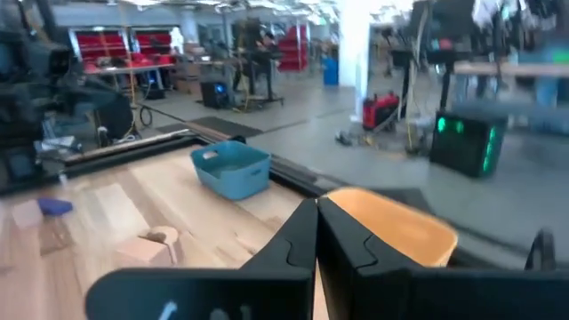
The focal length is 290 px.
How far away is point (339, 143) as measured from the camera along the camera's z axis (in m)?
3.401

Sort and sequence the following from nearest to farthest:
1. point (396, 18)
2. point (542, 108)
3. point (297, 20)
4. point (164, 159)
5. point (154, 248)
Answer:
point (154, 248) < point (164, 159) < point (542, 108) < point (396, 18) < point (297, 20)

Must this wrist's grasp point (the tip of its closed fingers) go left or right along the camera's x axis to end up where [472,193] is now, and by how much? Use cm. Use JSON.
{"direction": "right", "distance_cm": 145.1}

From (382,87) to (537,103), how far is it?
5.811 feet

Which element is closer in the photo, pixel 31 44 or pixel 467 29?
pixel 31 44

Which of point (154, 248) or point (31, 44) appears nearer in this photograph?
point (154, 248)

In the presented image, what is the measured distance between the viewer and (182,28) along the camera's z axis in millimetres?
4244

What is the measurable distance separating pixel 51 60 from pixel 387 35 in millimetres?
4172

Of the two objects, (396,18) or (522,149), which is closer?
(522,149)

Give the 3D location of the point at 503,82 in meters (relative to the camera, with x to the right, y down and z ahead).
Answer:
(2.306, -0.836, 2.992)

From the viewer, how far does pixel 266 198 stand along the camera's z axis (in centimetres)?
52.4

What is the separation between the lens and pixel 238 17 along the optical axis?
4.354 metres

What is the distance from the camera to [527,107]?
2.914 metres

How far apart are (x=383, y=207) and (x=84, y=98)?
519mm

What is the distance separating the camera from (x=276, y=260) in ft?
0.199

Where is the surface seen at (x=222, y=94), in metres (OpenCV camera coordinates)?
(-1.010, -1.079, 4.629)

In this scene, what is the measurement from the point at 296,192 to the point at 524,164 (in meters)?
3.041

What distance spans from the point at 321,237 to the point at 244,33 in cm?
482.8

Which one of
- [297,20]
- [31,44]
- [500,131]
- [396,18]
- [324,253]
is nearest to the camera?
[324,253]

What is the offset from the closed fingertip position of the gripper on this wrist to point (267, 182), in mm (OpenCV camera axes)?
(-46, 23, 451)

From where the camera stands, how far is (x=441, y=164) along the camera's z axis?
8.928 ft

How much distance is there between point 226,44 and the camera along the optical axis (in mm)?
4461

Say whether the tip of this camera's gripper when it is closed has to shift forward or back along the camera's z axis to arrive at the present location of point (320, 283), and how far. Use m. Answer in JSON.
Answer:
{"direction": "forward", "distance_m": 0.224}

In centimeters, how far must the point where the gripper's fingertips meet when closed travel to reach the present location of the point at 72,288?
37.2

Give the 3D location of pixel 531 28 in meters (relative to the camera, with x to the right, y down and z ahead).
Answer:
(2.304, -1.250, 2.659)

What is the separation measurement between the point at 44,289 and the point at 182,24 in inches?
182.19

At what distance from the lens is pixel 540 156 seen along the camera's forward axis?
9.149 ft
